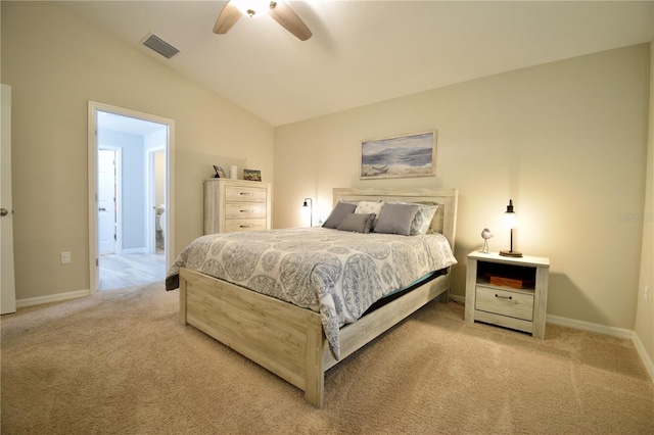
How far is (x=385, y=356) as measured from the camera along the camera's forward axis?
2.03 metres

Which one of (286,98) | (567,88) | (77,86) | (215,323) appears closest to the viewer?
(215,323)

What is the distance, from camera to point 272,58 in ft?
10.7

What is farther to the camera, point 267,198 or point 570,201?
point 267,198

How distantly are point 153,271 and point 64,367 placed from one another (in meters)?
2.66

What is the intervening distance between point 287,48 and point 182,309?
2.69 metres

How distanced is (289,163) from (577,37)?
365 cm

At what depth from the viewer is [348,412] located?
4.92 ft

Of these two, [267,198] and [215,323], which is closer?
[215,323]

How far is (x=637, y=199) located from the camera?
233cm

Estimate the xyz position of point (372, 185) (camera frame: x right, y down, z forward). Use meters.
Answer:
(0.59, -0.42, 3.86)

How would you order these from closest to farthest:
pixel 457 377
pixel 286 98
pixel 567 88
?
pixel 457 377, pixel 567 88, pixel 286 98

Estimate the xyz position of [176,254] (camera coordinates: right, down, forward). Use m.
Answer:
(-2.02, 0.50, 3.97)

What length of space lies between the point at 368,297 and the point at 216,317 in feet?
3.71

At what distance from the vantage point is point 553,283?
2.69 metres

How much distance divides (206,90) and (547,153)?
4129 millimetres

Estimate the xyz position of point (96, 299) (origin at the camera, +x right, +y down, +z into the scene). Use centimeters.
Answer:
(-237, 85, 305)

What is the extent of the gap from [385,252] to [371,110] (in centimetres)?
238

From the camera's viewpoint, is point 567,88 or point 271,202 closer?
point 567,88

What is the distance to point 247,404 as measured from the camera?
153 cm

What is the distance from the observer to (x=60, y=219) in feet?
9.95

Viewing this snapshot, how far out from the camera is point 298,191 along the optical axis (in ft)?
15.5

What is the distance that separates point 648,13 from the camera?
2.04m
